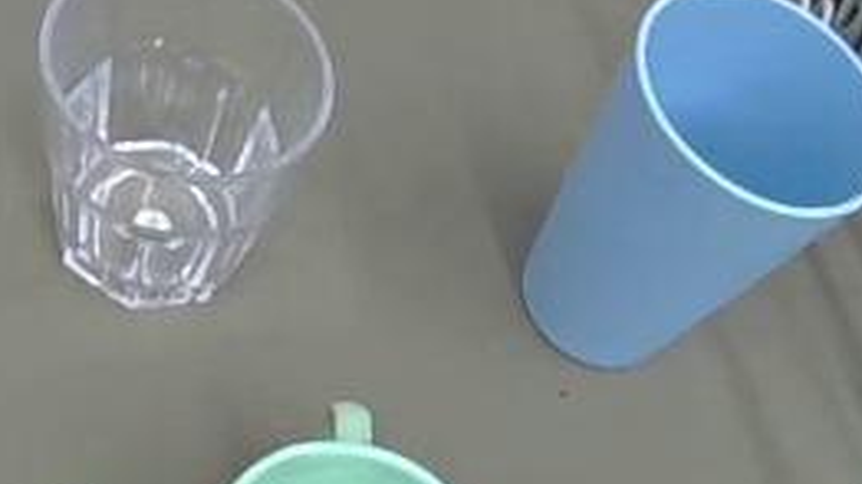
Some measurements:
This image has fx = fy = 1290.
- Which way sideways should the blue tumbler move so that it sits halfway across the photo horizontally?
= left
- Is the blue tumbler narrow enough to go between the gripper's fingers at their full opening of 4.2 cm?
= no
